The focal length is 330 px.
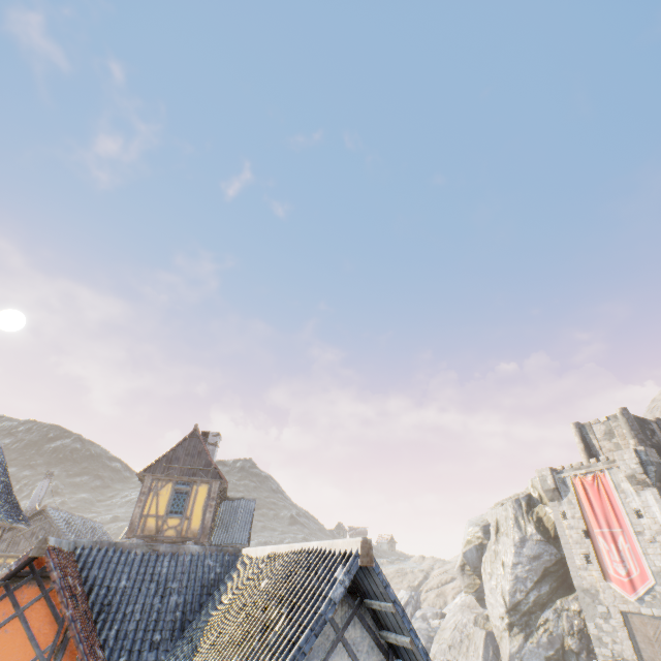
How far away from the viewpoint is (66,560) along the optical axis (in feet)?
24.6

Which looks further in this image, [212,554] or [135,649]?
[212,554]

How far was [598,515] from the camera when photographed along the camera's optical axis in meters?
28.0

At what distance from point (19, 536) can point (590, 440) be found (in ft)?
166

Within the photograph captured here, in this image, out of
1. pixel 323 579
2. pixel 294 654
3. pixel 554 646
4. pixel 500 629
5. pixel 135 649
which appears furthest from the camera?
pixel 500 629

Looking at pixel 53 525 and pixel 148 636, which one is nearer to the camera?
pixel 148 636

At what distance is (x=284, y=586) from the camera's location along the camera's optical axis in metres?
5.42

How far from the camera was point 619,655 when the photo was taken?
24.7 metres

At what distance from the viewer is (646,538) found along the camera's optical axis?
25.0 m

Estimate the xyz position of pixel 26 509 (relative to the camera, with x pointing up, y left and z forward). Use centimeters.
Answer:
(-1511, 2564, 2786)

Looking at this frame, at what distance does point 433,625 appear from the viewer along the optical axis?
42.3 m

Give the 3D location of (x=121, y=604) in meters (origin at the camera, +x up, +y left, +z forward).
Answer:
(-6.70, 5.11, 8.07)

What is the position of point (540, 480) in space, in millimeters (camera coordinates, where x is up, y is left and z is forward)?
(-14948, -20906, 32875)

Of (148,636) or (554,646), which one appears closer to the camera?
(148,636)

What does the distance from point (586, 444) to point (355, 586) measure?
40.8 meters

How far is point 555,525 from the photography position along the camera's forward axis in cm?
3284

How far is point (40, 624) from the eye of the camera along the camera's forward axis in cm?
637

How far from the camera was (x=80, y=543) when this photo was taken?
8.95m

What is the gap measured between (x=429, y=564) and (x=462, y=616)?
45153mm

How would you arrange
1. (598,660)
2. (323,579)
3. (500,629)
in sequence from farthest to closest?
(500,629), (598,660), (323,579)

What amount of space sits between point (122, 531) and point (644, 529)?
96.6 metres

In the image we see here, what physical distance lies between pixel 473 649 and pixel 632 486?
24403 millimetres

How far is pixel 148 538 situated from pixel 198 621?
12.3 meters
